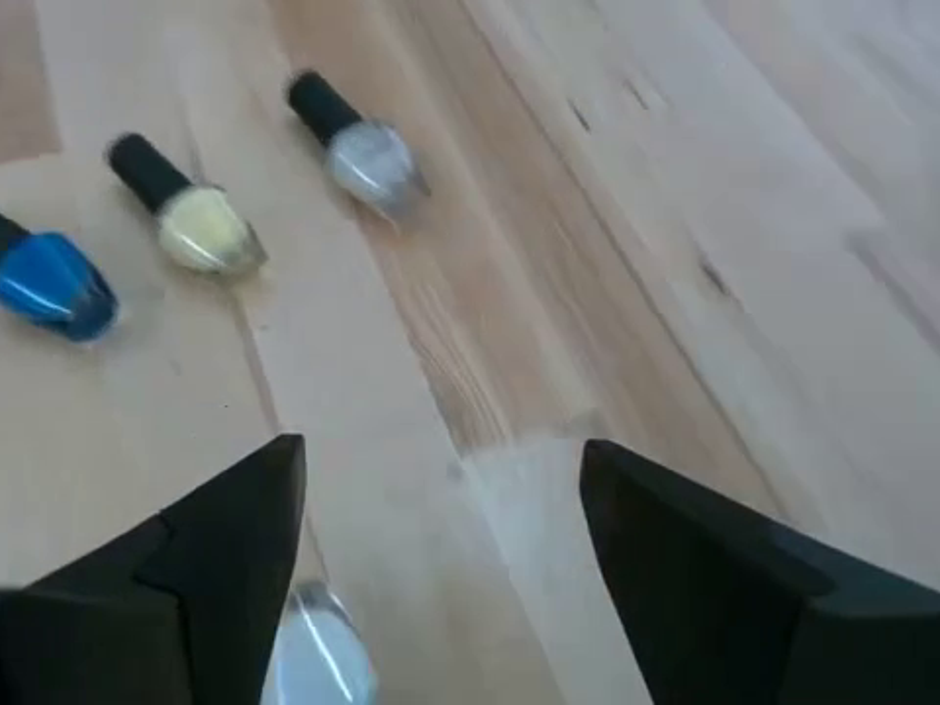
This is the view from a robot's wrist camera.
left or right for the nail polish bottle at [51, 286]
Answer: The answer is left.
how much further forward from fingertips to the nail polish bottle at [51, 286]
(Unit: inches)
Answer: Roughly 3.2 inches.
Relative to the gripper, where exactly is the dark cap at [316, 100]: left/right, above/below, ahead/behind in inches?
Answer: You'd move 1.4 inches left, 2.4 inches up and 5.6 inches forward.
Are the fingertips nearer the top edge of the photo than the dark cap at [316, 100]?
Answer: No.
